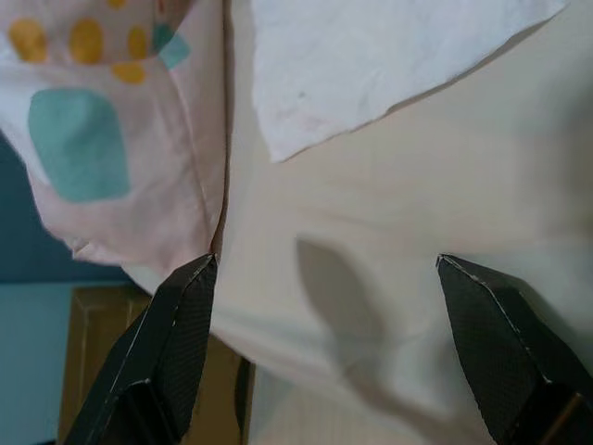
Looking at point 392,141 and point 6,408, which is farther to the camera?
point 6,408

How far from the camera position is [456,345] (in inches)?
3.91

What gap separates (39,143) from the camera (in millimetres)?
146

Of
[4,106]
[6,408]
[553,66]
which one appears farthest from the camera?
[6,408]

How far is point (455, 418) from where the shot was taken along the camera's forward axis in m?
0.100

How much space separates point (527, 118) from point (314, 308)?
8.8 cm

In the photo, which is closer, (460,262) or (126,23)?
(460,262)

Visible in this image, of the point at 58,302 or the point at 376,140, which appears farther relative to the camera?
the point at 58,302

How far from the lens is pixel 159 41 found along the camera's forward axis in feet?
0.552

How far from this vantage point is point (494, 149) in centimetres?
9.3

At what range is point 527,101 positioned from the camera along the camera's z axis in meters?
0.086

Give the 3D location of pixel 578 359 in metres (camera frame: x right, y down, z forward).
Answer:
(0.054, 0.027, 0.071)

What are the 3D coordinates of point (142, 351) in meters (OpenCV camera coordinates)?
(-0.029, 0.025, 0.069)

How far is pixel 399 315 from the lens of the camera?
0.373 feet

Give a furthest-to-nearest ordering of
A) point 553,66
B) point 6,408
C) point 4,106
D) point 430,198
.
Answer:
point 6,408
point 4,106
point 430,198
point 553,66

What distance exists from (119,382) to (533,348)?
75 mm

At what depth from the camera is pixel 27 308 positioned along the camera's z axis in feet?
2.979

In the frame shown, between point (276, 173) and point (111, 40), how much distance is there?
88 millimetres

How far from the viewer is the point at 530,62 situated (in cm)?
8.4

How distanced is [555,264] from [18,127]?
0.601 ft

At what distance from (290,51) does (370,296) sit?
0.095 meters

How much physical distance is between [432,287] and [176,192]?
0.378ft

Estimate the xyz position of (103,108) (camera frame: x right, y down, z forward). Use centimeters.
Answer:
(-7.8, -4.4, 15.0)
